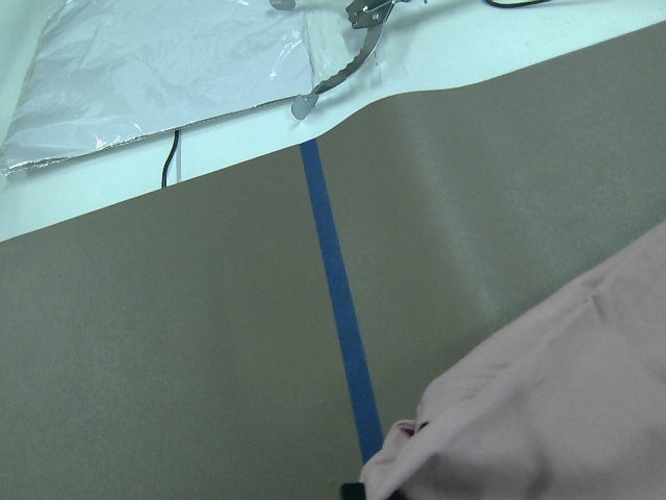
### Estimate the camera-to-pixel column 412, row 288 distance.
Close to 22.0 cm.

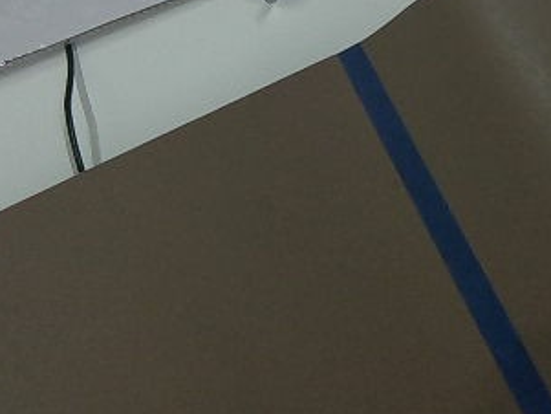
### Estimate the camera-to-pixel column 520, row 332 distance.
Close to 26.9 cm.

